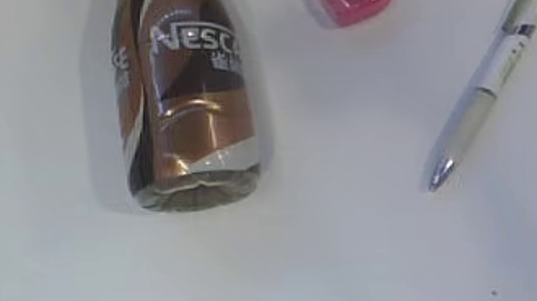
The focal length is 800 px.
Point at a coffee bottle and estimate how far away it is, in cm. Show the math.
Position in the image: (186, 116)
Edge pixels: (115, 40), (232, 21)
Size in the image = √((232 - 115)² + (40 - 21)²) = 119 px
Physical size ≈ 5.2 cm
Depth = focal length × physical size / size in the image = 800 × 5.2 / 119 = 35.0 cm
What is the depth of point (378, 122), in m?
0.389
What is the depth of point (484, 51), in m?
0.396
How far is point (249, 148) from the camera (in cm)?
34.0
